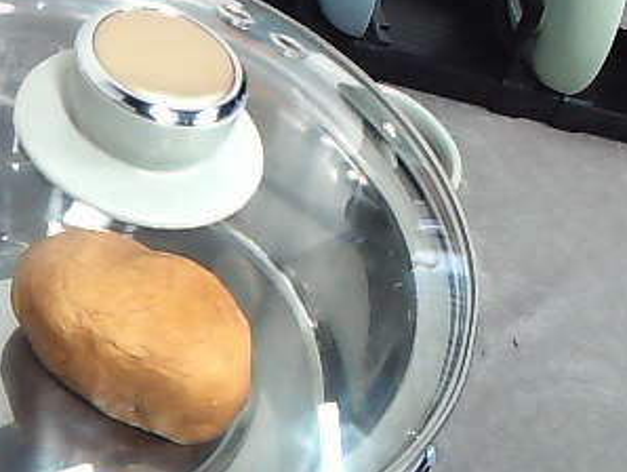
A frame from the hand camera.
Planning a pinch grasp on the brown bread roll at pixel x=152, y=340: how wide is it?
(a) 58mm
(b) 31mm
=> a
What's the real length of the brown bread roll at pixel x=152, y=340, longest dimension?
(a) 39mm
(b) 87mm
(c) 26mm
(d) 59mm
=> b
